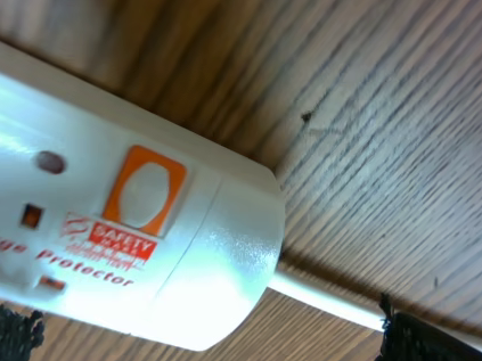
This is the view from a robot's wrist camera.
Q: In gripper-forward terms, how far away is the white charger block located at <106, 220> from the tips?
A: Approximately 11 mm.
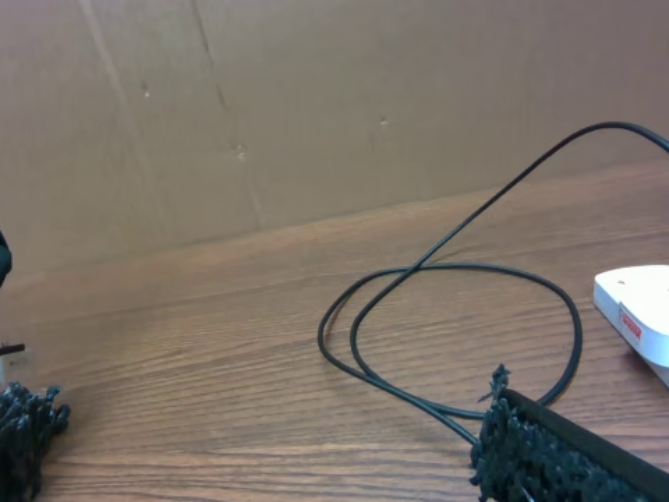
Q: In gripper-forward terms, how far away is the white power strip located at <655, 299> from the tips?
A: Approximately 180 mm.
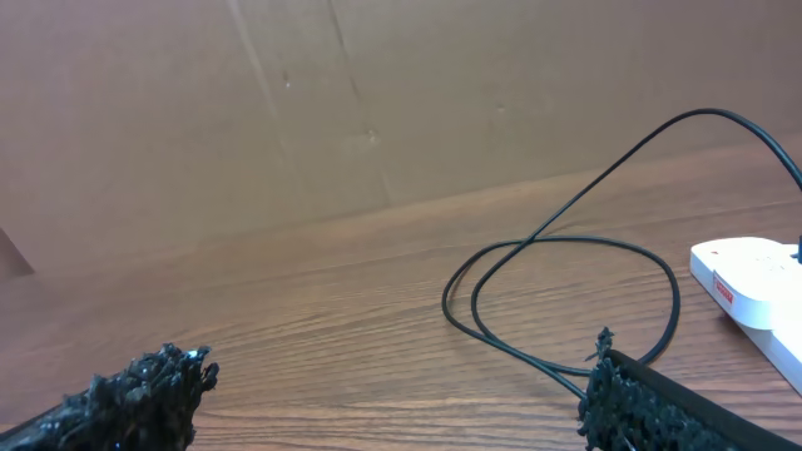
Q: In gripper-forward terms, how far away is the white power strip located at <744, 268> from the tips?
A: Approximately 179 mm.
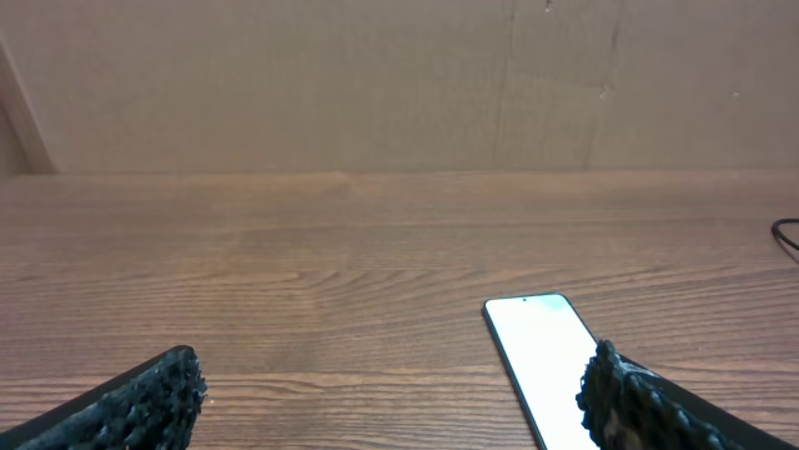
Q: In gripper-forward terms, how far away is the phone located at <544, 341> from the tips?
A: Approximately 175 mm.
